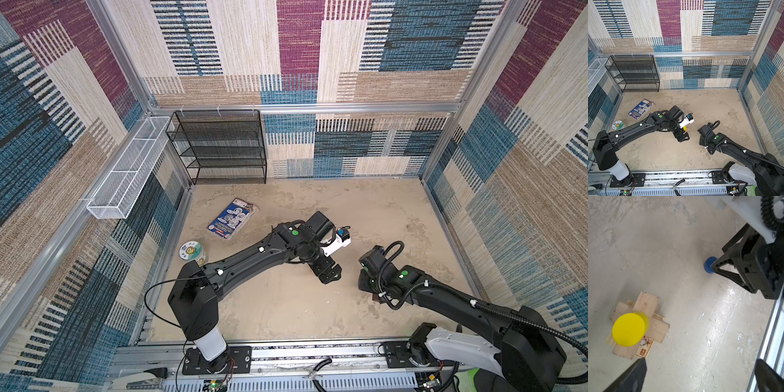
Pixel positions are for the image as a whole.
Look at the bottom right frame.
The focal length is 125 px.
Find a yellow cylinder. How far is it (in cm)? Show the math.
Pixel: (629, 329)
Endpoints: (617, 319), (642, 337)
Span in pixels = √((642 - 617)² + (337 - 319)²) = 31 px
Real span ≈ 2.9 cm
Distance from the camera = focal length · real span / span in pixels = 125 · 2.9 / 31 = 11.7 cm
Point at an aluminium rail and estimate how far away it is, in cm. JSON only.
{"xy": [780, 329], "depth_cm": 28.4}
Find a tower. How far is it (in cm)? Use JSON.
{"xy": [653, 317], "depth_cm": 17.4}
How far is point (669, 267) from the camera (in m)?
0.244
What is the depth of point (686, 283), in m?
0.248
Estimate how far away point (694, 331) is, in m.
0.240
